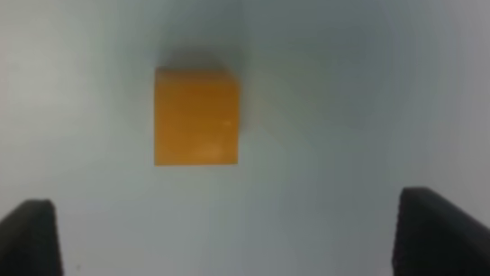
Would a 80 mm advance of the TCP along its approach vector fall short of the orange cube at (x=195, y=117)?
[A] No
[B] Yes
B
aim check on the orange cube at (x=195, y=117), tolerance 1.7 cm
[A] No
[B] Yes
A
